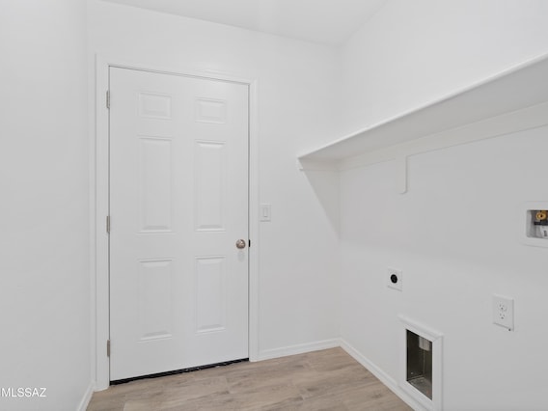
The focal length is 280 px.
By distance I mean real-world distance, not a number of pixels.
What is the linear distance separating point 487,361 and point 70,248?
205 cm

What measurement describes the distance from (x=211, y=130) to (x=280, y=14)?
0.92m

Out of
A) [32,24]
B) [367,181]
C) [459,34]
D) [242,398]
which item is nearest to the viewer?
[32,24]

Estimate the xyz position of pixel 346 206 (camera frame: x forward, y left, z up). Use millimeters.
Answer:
(2254, -578, -12)

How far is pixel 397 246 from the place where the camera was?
5.75ft

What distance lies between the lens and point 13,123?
3.19 feet

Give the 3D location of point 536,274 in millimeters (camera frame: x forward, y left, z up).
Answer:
(1087, -1003, -263)

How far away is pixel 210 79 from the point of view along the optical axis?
6.56 ft

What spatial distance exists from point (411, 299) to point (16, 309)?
1819mm

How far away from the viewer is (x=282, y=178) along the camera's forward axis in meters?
2.17

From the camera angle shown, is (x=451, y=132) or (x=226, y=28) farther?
(x=226, y=28)

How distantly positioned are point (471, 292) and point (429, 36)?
135cm

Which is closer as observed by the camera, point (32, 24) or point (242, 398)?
point (32, 24)

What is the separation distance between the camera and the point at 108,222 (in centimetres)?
179

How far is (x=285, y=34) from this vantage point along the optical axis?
7.06 ft

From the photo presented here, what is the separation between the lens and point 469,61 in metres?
1.34

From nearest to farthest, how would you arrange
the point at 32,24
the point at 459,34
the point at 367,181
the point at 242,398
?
the point at 32,24
the point at 459,34
the point at 242,398
the point at 367,181

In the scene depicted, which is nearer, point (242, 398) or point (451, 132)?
point (451, 132)

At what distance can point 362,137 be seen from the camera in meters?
1.55

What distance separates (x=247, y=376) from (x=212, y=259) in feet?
2.66

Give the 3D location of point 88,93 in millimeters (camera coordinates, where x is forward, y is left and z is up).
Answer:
(1737, 1146, 693)

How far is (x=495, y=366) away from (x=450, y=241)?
1.81 ft

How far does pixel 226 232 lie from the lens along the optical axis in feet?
6.71
